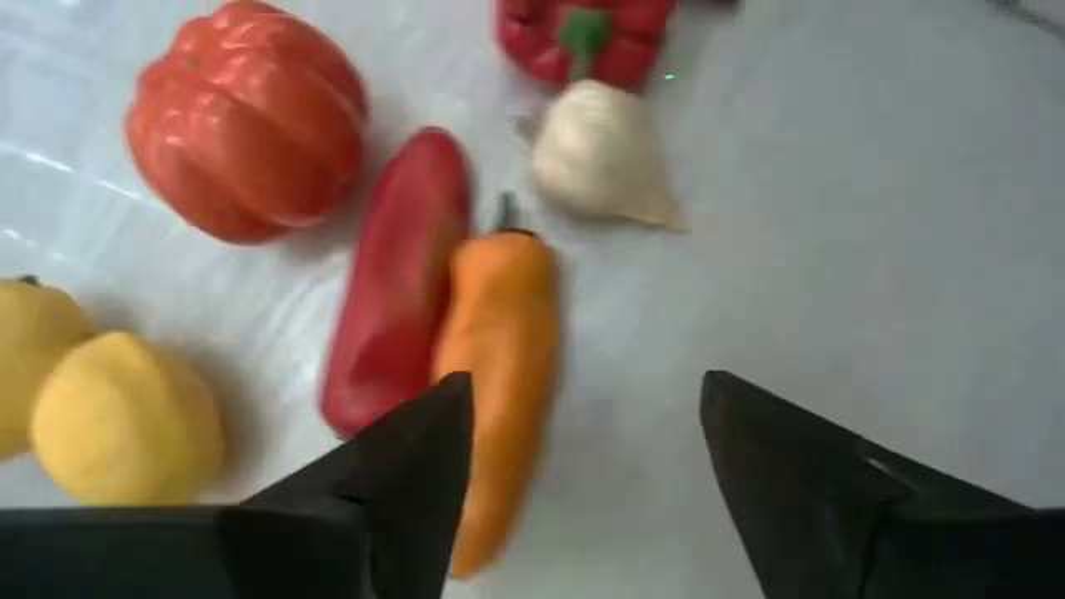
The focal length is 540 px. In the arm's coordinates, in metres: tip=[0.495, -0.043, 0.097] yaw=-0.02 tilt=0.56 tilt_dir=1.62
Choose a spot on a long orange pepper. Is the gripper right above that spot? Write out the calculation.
Long orange pepper: pixel (498, 375)
Where the gripper would land: (577, 407)
Error right in the picture ≈ -0.026 m
Error up in the picture ≈ 0.009 m
Picture right, in the arm's axes = (cos(yaw), sin(yaw)) = (cos(-0.02), sin(-0.02)) = (1.000, -0.020)
Picture up, in the arm's axes = (-sin(yaw), cos(yaw)) = (0.020, 1.000)
Move = error right × picture right + error up × picture up = -0.026 × (1.000, -0.020) + 0.009 × (0.020, 1.000) = (-0.026, 0.010) m
Target = tip + move = (0.495, -0.043) + (-0.026, 0.010) = (0.469, -0.033) m
Length of the move = √((-0.026)² + 0.010²) = 0.028 m
Lined up (within 0.02 m)? 0.028 ≥ 0.02, so no
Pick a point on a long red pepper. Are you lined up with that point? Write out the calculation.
Long red pepper: pixel (396, 273)
Where the gripper would land: (577, 407)
Error right in the picture ≈ -0.061 m
Error up in the picture ≈ 0.044 m
Picture right, in the arm's axes = (cos(yaw), sin(yaw)) = (cos(-0.02), sin(-0.02)) = (1.000, -0.020)
Picture up, in the arm's axes = (-sin(yaw), cos(yaw)) = (0.020, 1.000)
Move = error right × picture right + error up × picture up = -0.061 × (1.000, -0.020) + 0.044 × (0.020, 1.000) = (-0.060, 0.045) m
Target = tip + move = (0.495, -0.043) + (-0.060, 0.045) = (0.435, 0.002) m
Length of the move = √((-0.060)² + 0.045²) = 0.075 m
Lined up (within 0.02 m)? 0.075 ≥ 0.02, so no
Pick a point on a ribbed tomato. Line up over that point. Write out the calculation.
Ribbed tomato: pixel (250, 115)
Where the gripper would land: (577, 407)
Error right in the picture ≈ -0.097 m
Error up in the picture ≈ 0.084 m
Picture right, in the arm's axes = (cos(yaw), sin(yaw)) = (cos(-0.02), sin(-0.02)) = (1.000, -0.020)
Picture up, in the arm's axes = (-sin(yaw), cos(yaw)) = (0.020, 1.000)
Move = error right × picture right + error up × picture up = -0.097 × (1.000, -0.020) + 0.084 × (0.020, 1.000) = (-0.095, 0.086) m
Target = tip + move = (0.495, -0.043) + (-0.095, 0.086) = (0.400, 0.043) m
Length of the move = √((-0.095)² + 0.086²) = 0.128 m
Lined up before the move (within 0.02 m)? 0.128 ≥ 0.02, so no
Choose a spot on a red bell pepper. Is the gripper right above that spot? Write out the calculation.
Red bell pepper: pixel (581, 39)
Where the gripper would land: (577, 407)
Error right in the picture ≈ 0.003 m
Error up in the picture ≈ 0.124 m
Picture right, in the arm's axes = (cos(yaw), sin(yaw)) = (cos(-0.02), sin(-0.02)) = (1.000, -0.020)
Picture up, in the arm's axes = (-sin(yaw), cos(yaw)) = (0.020, 1.000)
Move = error right × picture right + error up × picture up = 0.003 × (1.000, -0.020) + 0.124 × (0.020, 1.000) = (0.005, 0.124) m
Target = tip + move = (0.495, -0.043) + (0.005, 0.124) = (0.500, 0.081) m
Length of the move = √(0.005² + 0.124²) = 0.124 m
Lined up (within 0.02 m)? 0.124 ≥ 0.02, so no
